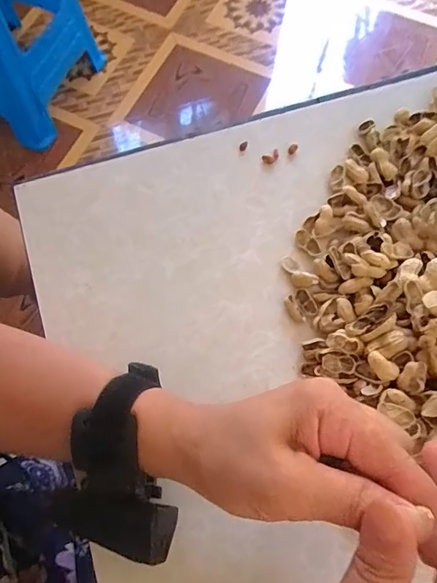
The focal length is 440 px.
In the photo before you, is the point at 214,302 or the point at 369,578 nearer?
the point at 369,578

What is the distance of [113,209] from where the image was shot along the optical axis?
13.59 inches

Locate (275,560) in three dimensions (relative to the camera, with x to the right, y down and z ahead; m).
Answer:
(0.035, 0.165, 0.260)

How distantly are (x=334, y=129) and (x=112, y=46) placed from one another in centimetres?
120.8

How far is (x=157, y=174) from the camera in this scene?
1.174ft

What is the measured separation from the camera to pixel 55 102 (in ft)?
3.951

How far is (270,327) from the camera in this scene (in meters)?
0.317

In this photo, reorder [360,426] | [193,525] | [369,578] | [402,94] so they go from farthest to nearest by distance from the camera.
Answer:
[402,94] → [193,525] → [360,426] → [369,578]

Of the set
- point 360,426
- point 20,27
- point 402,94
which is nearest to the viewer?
point 360,426

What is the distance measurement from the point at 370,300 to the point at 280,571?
0.596 feet

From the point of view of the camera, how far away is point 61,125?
123.1 cm

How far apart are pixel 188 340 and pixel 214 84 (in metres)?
1.172

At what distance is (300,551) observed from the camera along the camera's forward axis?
0.854 ft

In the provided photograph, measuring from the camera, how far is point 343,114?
0.382 m

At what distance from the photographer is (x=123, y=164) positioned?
365 mm

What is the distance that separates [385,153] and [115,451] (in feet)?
0.972

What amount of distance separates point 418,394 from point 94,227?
0.841 feet

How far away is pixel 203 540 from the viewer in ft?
0.863

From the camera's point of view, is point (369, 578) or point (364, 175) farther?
point (364, 175)

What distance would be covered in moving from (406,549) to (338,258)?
0.199 metres

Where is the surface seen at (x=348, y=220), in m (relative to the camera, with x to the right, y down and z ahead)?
(0.095, -0.051, 0.334)

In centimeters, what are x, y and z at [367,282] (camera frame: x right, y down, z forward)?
(10.2, -0.5, 31.0)

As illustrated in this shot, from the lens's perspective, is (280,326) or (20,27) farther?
(20,27)
